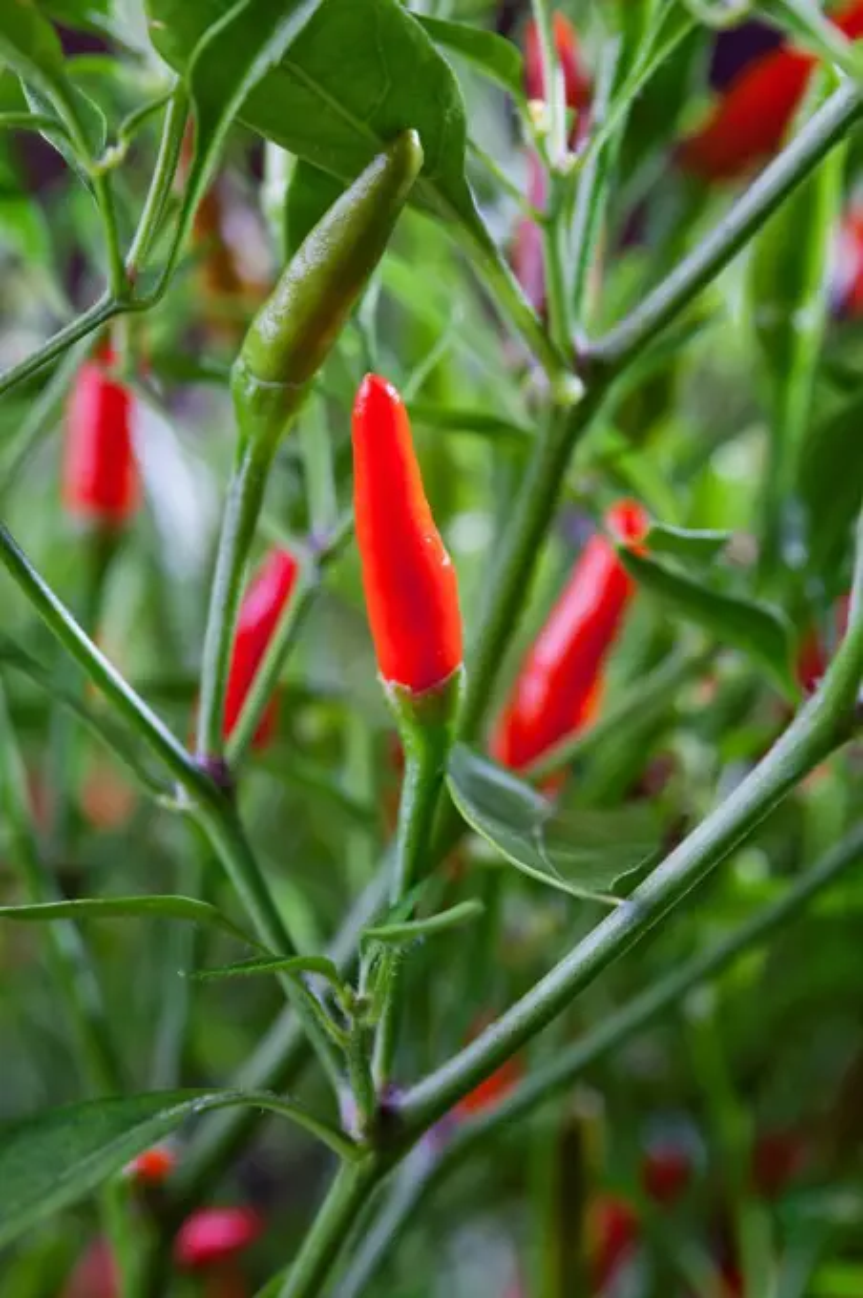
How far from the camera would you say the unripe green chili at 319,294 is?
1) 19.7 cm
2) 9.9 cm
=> 1
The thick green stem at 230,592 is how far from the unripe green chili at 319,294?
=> 3.4 cm
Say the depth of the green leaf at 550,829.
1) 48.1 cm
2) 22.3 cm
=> 2
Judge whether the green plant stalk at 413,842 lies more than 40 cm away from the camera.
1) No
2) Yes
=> 1
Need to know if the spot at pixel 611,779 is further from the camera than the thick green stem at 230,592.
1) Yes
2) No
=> 1
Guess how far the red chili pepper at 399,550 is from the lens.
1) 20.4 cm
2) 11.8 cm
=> 1
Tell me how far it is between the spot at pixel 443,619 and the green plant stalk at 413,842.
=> 2.2 cm
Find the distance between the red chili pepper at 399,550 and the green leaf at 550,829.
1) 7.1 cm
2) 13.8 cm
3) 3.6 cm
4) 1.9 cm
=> 3
